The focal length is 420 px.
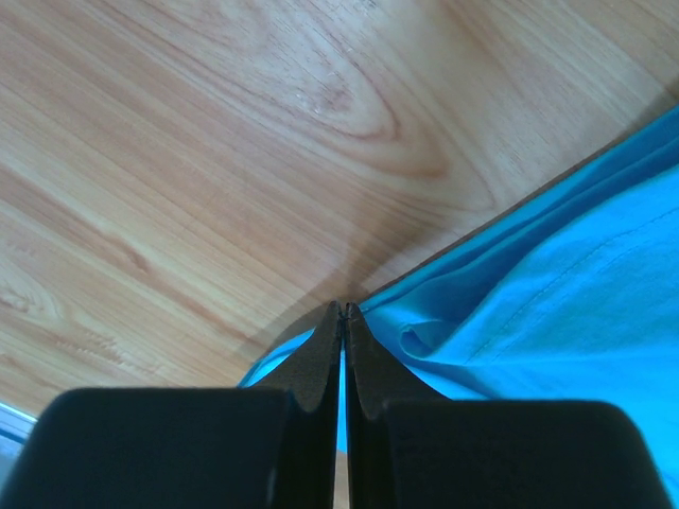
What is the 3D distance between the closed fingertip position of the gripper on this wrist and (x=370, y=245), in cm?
2.7

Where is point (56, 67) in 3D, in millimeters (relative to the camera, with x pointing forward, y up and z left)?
(124, 58, 88)

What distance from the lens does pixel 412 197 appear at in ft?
0.418

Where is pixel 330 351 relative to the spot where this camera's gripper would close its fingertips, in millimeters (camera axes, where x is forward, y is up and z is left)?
(-51, -2, 3)

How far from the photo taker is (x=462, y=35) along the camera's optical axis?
0.315 ft

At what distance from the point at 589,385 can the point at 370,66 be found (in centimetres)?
14.9

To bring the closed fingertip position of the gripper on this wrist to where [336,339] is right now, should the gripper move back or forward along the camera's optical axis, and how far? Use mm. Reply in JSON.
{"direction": "back", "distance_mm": 41}

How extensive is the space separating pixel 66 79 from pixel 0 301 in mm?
160

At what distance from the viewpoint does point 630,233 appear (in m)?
0.110

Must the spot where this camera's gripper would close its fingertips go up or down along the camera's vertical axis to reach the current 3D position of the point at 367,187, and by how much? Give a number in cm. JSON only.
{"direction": "up", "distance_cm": 4.2}

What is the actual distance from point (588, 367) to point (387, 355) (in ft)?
0.342

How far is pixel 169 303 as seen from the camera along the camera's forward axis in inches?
7.51

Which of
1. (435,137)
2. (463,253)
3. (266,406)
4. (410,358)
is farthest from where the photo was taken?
(410,358)

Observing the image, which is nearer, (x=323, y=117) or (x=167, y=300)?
(x=323, y=117)

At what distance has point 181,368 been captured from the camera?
22.8cm

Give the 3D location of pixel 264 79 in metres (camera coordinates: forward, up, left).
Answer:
(0.113, 0.049, 0.022)

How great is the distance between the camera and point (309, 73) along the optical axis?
0.109 metres

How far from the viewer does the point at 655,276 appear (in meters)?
0.119

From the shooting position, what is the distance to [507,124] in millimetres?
107

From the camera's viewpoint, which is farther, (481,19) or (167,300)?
(167,300)

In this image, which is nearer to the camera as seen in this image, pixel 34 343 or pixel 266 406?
pixel 266 406

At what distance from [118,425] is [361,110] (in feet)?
0.328

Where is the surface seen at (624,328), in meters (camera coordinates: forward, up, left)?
(0.131, -0.023, -0.089)

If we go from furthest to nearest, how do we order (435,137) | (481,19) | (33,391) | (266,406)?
(33,391) → (435,137) → (481,19) → (266,406)

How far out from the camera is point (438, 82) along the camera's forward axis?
0.342 feet

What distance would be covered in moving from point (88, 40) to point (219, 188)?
0.178 ft

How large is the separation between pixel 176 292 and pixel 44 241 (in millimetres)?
62
